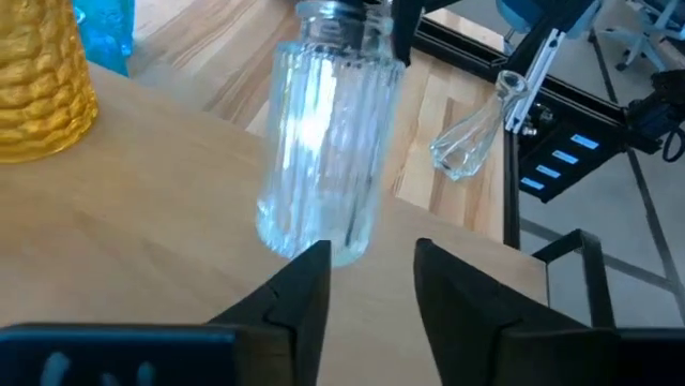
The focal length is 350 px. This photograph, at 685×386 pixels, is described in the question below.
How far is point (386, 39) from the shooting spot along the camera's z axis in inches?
4.57

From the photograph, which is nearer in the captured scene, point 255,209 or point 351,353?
point 351,353

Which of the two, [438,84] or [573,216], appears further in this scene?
[573,216]

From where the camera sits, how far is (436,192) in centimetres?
40.6

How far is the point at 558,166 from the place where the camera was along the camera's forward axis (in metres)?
0.640

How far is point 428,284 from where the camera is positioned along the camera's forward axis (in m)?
0.091

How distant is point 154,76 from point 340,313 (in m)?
0.365

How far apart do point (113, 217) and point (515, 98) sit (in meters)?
0.358

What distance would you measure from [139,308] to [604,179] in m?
2.485

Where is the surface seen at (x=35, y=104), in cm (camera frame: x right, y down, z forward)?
(-11.8, -3.5, 13.1)

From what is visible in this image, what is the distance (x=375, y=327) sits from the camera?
0.152 metres

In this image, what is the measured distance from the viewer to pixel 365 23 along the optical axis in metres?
0.112

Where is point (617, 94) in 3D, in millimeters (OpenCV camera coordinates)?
(2129, -788, 2679)

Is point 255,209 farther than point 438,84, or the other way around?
point 438,84

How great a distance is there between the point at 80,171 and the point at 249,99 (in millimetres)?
272

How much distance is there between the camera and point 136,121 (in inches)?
6.93

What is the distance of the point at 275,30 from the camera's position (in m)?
0.494

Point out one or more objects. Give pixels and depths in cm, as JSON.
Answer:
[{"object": "yellow vase", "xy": [39, 87], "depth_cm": 12.7}]
